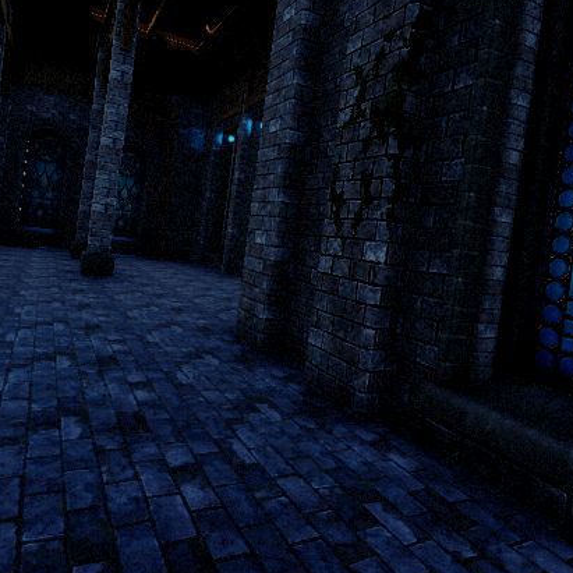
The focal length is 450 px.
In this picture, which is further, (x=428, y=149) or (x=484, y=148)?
(x=428, y=149)

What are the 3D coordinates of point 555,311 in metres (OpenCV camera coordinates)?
(1.93, 0.17, 3.20)

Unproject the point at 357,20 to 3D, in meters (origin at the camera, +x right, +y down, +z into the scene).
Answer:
(0.72, -2.67, 4.25)

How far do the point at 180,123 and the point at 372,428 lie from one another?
1790cm

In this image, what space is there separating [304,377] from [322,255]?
4.18ft

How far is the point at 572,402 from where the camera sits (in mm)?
2933

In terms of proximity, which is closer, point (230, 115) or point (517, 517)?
point (517, 517)

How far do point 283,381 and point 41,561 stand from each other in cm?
293

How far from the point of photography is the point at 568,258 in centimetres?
313

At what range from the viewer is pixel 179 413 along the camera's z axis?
11.7 ft

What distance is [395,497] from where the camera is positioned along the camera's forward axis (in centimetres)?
278

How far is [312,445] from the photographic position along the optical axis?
3.32m

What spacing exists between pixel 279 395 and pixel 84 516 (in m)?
2.22

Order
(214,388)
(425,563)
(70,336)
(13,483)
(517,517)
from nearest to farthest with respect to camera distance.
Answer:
(425,563) → (13,483) → (517,517) → (214,388) → (70,336)

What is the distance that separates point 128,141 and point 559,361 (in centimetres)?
1795

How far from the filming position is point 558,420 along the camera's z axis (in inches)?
106

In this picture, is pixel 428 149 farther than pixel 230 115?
No

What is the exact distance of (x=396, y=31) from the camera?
3733 mm

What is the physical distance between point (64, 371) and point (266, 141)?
3.70m

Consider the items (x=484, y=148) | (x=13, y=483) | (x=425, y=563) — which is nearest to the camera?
(x=425, y=563)

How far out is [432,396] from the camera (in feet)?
10.4

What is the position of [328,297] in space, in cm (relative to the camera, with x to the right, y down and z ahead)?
(42, 10, 442)

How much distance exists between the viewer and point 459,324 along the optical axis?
3146mm
